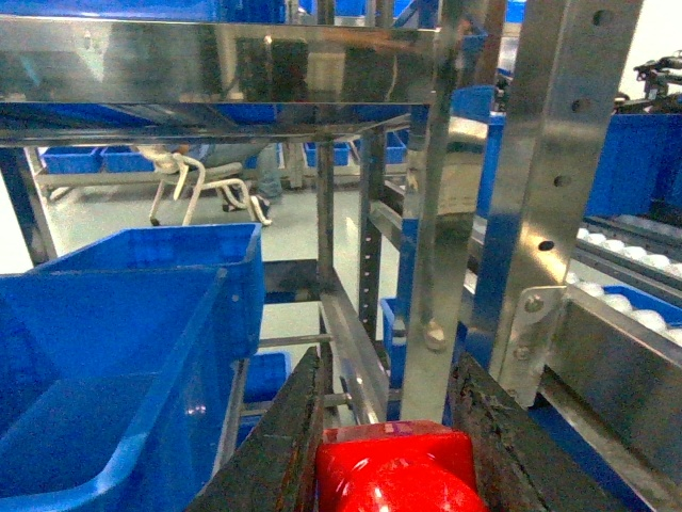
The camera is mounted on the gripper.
range delta the spot at pixel (623, 226) minus the red block at pixel (394, 469):
62 centimeters
range delta the spot at pixel (609, 205) minus the spot at pixel (416, 178):
47 centimeters
range delta the spot at pixel (164, 396) minus the spot at pixel (545, 478):
24 centimeters
range delta the spot at pixel (212, 328) minus the spot at pixel (472, 449):
41 centimeters
real distance the spot at pixel (545, 478) to the spot at pixel (609, 205):
81 centimeters
